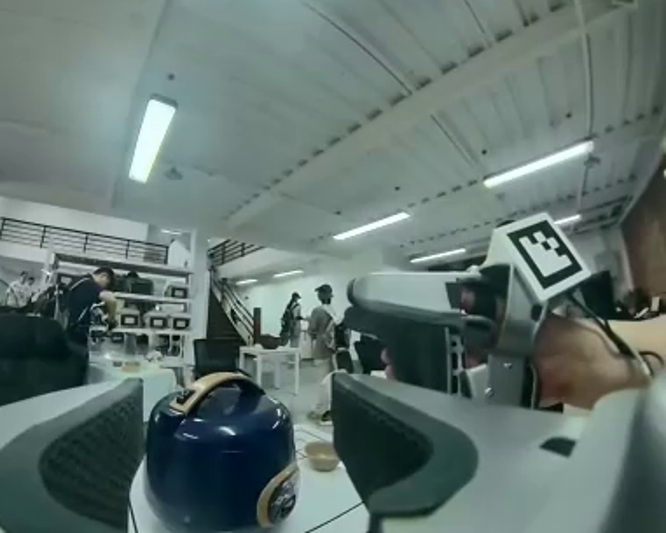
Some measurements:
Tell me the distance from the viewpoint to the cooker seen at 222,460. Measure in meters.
0.32 metres
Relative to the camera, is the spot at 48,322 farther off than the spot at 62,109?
No
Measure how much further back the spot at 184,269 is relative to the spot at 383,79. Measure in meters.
1.34 metres
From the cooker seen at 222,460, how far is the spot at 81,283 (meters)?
2.27 metres
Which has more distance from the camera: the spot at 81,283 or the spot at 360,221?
The spot at 360,221
